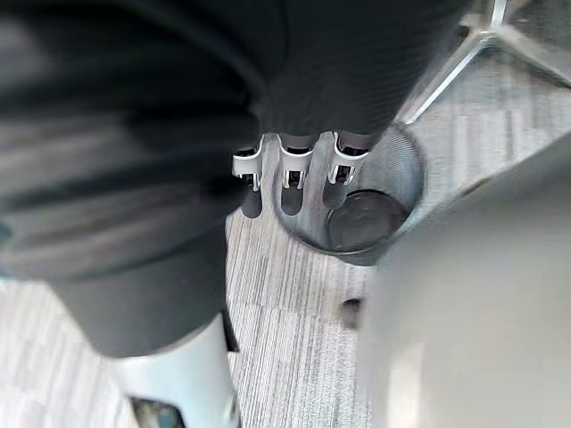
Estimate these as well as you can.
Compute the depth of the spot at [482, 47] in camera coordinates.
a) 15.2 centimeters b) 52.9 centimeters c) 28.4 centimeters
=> b)
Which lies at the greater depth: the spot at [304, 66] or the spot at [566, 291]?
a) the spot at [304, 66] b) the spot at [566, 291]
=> b)
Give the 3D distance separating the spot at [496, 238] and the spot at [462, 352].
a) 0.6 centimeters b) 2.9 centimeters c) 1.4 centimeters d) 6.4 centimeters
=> d)
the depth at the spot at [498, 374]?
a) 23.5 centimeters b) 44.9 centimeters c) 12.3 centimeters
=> c)
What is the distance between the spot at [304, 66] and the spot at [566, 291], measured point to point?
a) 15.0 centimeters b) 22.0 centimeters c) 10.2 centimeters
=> a)
